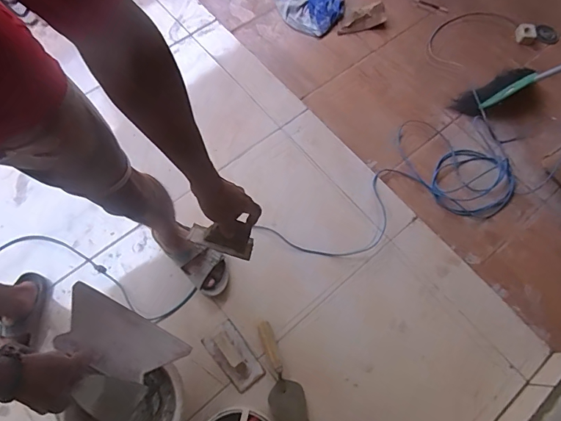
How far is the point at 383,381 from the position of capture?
1.046 meters

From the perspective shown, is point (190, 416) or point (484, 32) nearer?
point (190, 416)

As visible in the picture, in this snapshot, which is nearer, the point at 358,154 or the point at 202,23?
the point at 358,154

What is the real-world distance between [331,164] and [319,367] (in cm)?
58.5

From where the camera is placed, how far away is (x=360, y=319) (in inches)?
43.32

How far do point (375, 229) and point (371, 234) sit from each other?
0.072 ft

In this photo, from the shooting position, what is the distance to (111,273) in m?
1.112

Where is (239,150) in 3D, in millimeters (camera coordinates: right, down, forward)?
(-127, -182, 1253)

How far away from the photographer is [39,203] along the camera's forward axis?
1173 millimetres

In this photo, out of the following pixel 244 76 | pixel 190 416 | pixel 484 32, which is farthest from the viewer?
pixel 484 32

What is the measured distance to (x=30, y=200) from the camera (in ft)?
3.844

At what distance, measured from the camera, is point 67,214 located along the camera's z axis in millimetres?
1158

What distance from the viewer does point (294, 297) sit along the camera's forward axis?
1.101m

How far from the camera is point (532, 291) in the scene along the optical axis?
115.9 centimetres

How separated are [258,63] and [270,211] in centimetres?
55.2

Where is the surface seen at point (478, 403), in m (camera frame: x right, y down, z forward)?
(0.487, 0.475, 1.021)

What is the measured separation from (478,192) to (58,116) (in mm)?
1152

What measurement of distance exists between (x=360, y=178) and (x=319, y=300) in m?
0.395

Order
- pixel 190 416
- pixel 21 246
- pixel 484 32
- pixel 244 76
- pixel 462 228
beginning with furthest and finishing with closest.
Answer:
pixel 484 32
pixel 244 76
pixel 462 228
pixel 21 246
pixel 190 416

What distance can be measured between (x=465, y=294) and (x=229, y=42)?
3.620ft

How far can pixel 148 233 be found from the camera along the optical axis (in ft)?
3.735

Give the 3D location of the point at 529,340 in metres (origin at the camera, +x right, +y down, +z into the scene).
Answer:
(0.655, 0.342, 1.086)
